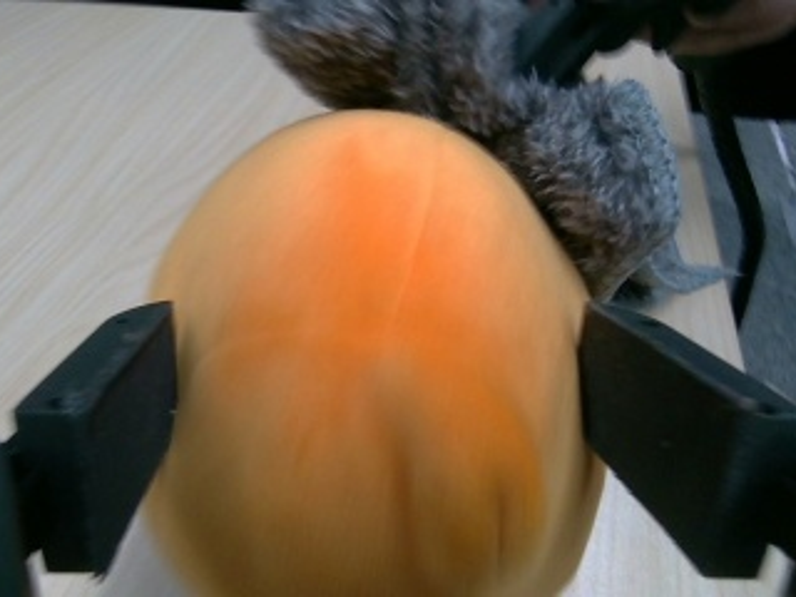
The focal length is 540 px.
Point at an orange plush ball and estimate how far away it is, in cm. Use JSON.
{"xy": [381, 468], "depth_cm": 8.0}
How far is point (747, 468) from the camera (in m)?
0.063
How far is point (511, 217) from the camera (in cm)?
9.3
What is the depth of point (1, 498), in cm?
5.5
